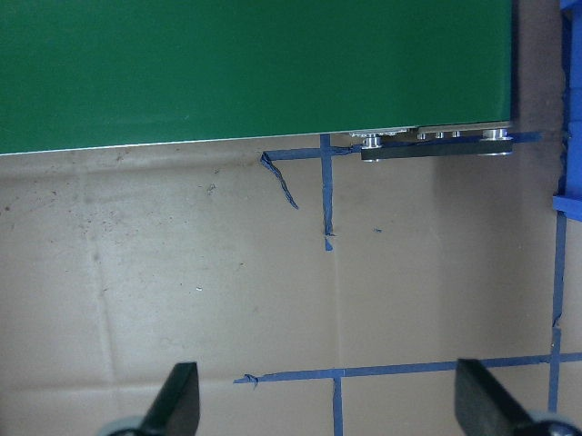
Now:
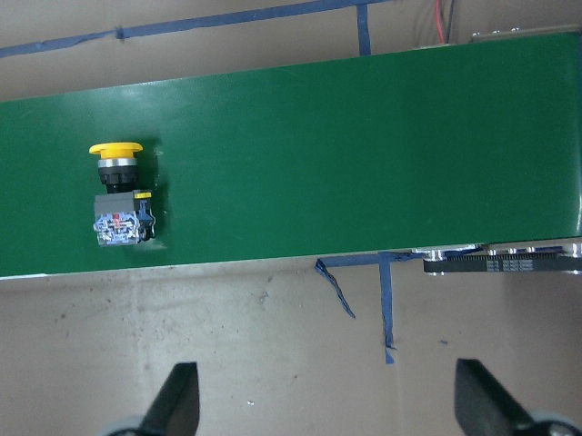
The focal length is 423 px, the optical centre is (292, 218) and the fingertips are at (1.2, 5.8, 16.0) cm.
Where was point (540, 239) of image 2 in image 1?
[465, 122]
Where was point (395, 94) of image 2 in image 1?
out of view
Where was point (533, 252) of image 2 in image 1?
[458, 137]
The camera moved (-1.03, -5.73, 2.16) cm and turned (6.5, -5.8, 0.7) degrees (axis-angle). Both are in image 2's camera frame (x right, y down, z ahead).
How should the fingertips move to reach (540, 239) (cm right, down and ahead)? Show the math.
Match in image 1: (465, 122)
Lens distortion: small
Corrected for the turn = (465, 122) rotated by (-6.5, 5.8, -0.7) degrees = (512, 166)
Shift in y = 166 - 239 = -73 px
Pixels from centre = 166 - 218 = -52 px
Depth = (focal length · move down - pixels from centre · move ahead) / shift = (423 · (-5.73) - (-52) · 2.16) / (-73) = (-2423.79 - (-112.32)) / (-73) = -2311.47 / (-73) = 31.7 cm
Right of the camera = (x - centre x) · depth / focal length = (540 - 292) · 31.7 / 423 = 18.6 cm
Down from the camera = (y - centre y) · depth / focal length = (239 - 218) · 31.7 / 423 = 1.6 cm
Offset = (right, down, depth) - fingertips = (18.6, 1.6, 31.7) - (1.2, 5.8, 16.0) = (17.4, -4.2, 15.7) cm
Between the fingers? no
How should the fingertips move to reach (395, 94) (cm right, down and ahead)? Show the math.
Match in image 1: out of view, so can't triangulate
Depth ≈ 32.5 cm
Right of the camera = (x - centre x) · depth / focal length = (395 - 292) · 32.5 / 423 = 7.9 cm
Down from the camera = (y - centre y) · depth / focal length = (94 - 218) · 32.5 / 423 = -9.5 cm
Offset = (right, down, depth) - fingertips = (7.9, -9.5, 32.5) - (1.2, 5.8, 16.0) = (6.7, -15.3, 16.5) cm
Between the fingers? no
